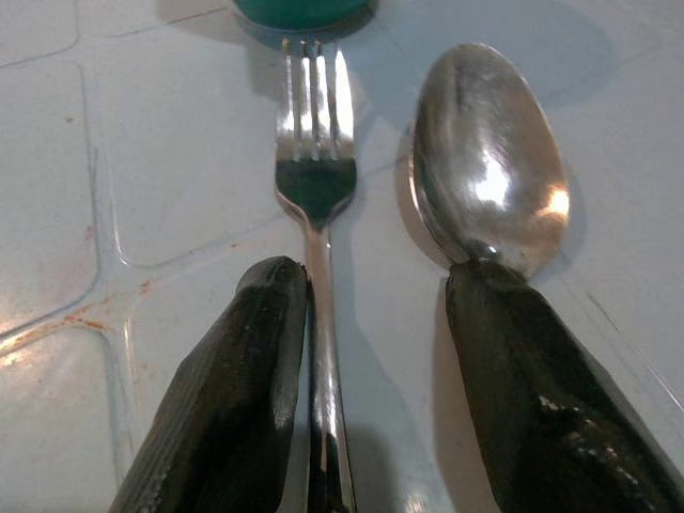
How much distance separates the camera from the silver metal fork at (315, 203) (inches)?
4.5 in.

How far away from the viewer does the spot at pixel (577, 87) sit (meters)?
0.145 m.

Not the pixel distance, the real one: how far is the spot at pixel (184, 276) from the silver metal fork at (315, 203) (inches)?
1.5 in.

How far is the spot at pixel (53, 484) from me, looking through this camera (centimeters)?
8.7 cm.

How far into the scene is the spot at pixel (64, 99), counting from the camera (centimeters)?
14.0 cm.

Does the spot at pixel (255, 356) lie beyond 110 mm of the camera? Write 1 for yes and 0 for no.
0

